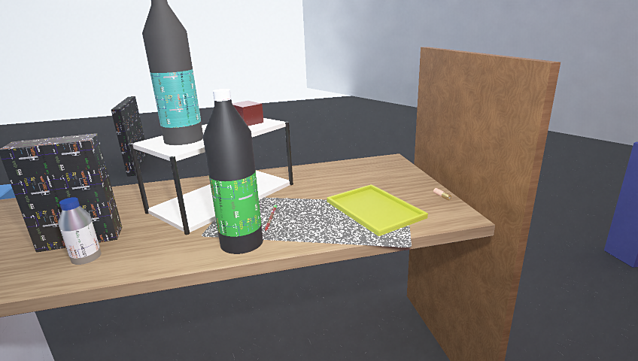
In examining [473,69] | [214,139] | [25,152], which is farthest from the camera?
[473,69]

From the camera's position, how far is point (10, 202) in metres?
1.05

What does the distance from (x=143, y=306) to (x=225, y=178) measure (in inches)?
43.80

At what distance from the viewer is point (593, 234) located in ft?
6.24

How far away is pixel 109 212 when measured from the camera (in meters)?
0.81

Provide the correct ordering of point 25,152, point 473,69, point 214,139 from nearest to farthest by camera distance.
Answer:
point 214,139, point 25,152, point 473,69

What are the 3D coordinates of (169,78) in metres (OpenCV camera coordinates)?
(-0.308, -0.210, 0.805)

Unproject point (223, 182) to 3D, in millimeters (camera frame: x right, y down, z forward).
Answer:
(-173, 3, 709)

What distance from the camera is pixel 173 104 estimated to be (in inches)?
32.46

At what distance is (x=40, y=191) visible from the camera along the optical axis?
763 millimetres

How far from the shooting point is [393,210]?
0.90 m

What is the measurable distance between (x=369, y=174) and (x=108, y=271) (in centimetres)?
69.5

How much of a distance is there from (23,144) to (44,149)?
46 millimetres

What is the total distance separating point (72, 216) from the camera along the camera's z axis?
2.384 feet

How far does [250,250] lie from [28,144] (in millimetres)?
472

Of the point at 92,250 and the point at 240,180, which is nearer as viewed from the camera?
the point at 240,180

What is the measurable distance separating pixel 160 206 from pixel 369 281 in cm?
97.2

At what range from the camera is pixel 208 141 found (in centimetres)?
68.7

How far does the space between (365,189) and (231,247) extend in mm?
400

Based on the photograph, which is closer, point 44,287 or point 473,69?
point 44,287

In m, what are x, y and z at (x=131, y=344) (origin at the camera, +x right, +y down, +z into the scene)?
(-0.657, 0.573, 1.365)

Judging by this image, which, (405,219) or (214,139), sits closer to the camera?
(214,139)

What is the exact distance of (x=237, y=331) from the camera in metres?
1.40
